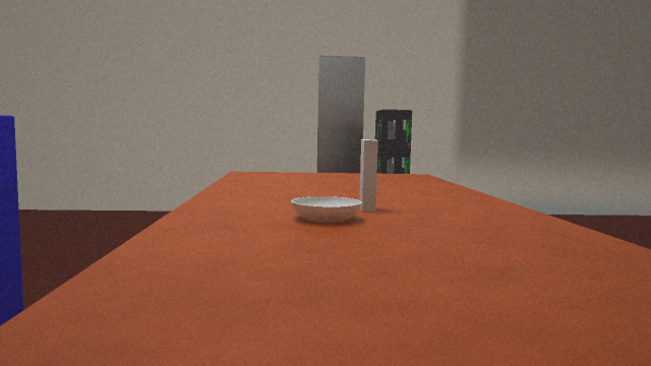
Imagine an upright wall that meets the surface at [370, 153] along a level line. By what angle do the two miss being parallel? About 0°.
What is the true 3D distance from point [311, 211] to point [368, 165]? About 147 millimeters.
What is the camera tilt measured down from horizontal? About 6°.
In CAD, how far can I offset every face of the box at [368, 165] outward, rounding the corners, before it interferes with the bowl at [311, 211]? About 38 millimeters.
